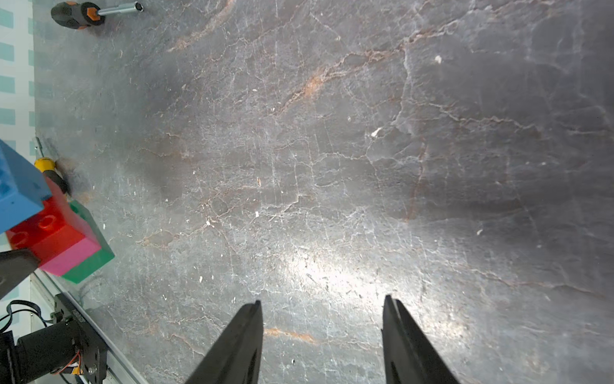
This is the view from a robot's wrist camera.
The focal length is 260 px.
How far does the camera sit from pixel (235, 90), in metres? ~0.217m.
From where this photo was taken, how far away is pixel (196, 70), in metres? ~0.245m.
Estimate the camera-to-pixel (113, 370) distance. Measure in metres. ~0.402m.
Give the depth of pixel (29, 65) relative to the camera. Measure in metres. ~0.572m.
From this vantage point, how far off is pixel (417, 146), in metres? ~0.140m.
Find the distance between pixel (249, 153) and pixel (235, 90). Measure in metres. ~0.051m.
